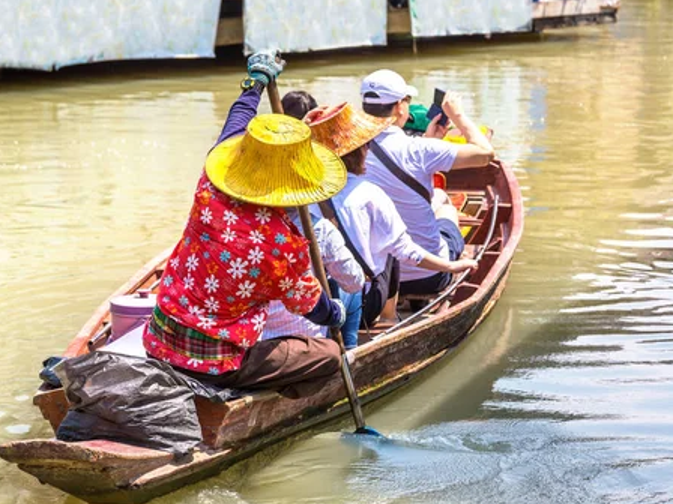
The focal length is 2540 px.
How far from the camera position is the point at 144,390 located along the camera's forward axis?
984cm

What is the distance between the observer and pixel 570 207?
2128 cm

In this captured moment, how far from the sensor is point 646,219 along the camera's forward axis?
2037 cm

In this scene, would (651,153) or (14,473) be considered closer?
(14,473)

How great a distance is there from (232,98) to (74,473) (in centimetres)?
2342

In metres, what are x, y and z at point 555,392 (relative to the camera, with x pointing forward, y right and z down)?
(13.29, 1.14, 0.73)

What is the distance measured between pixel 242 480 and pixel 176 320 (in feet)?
4.26

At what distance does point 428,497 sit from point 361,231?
6.50 ft

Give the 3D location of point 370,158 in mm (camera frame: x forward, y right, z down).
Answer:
(13853, 184, -511)

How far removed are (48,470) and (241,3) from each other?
28826 millimetres

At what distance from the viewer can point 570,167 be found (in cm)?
2455

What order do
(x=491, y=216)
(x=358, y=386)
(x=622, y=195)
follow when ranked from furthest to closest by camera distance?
(x=622, y=195)
(x=491, y=216)
(x=358, y=386)

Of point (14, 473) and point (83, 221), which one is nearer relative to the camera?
point (14, 473)

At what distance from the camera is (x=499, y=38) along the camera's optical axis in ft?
146

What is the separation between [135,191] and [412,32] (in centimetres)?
1669

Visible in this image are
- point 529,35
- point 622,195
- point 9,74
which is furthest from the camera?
point 529,35

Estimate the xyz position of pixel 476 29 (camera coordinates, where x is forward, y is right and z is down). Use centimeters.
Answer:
(3994, 221, -350)

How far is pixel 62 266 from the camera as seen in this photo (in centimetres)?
1772

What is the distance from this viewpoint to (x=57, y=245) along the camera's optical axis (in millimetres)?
18783

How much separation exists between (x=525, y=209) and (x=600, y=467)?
980cm

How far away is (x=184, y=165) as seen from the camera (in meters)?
24.6

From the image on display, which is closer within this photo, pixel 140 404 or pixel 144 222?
pixel 140 404

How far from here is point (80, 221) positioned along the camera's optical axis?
2024cm
